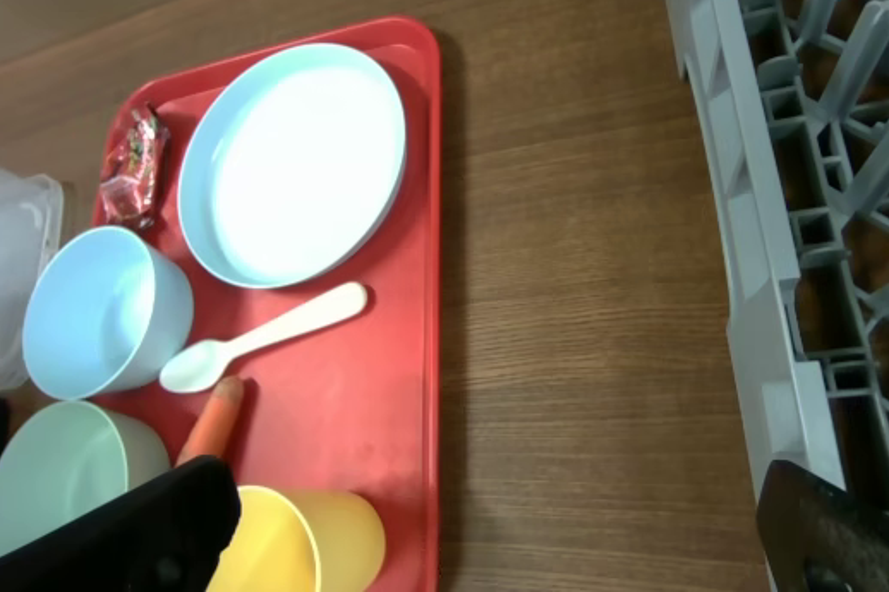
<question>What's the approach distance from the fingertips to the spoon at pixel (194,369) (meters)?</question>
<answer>About 0.243 metres.</answer>
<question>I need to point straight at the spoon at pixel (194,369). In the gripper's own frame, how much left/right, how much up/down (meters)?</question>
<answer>Left: 0.203 metres; down: 0.138 metres.</answer>
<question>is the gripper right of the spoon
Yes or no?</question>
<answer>Yes.</answer>
